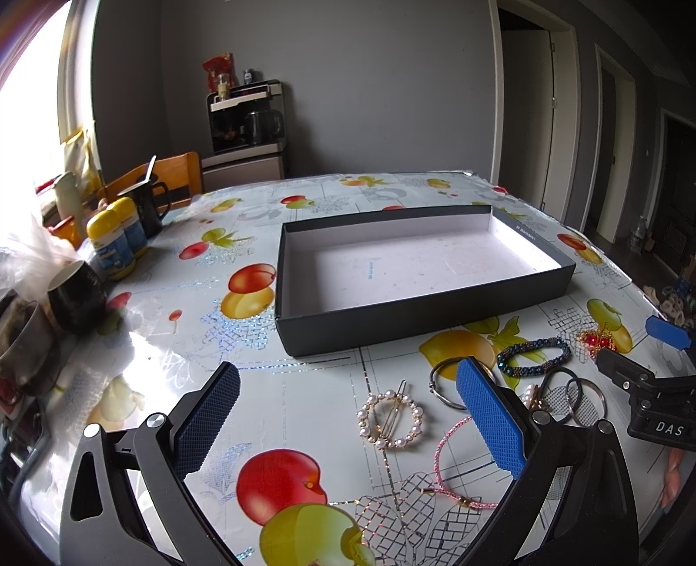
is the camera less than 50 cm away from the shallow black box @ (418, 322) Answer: Yes
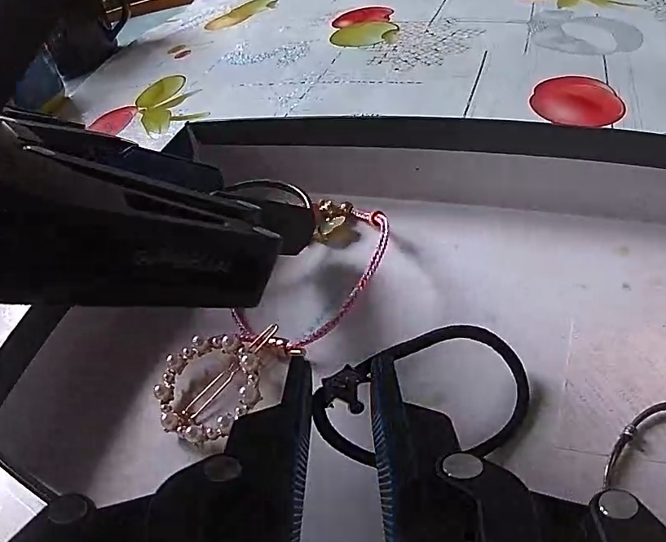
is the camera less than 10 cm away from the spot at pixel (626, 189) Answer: No
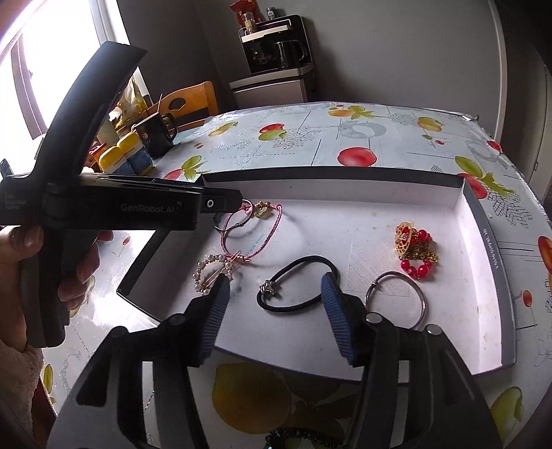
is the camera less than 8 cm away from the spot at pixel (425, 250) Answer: No
